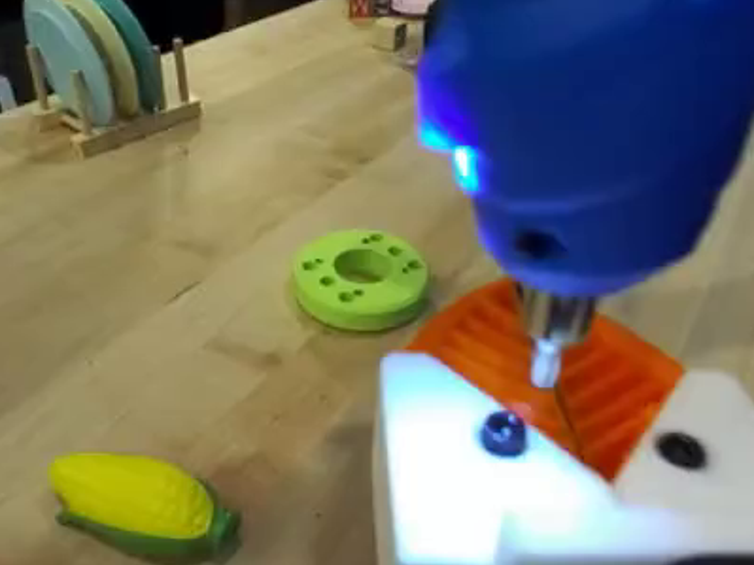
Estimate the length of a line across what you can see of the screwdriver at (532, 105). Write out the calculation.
True size ≈ 4.4 cm
Edge pixels: (419, 67), (732, 173)
Size in pixels = √((732 - 419)² + (173 - 67)²) = 330 px
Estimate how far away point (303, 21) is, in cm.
90.9
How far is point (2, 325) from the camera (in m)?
0.415
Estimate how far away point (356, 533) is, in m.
0.318
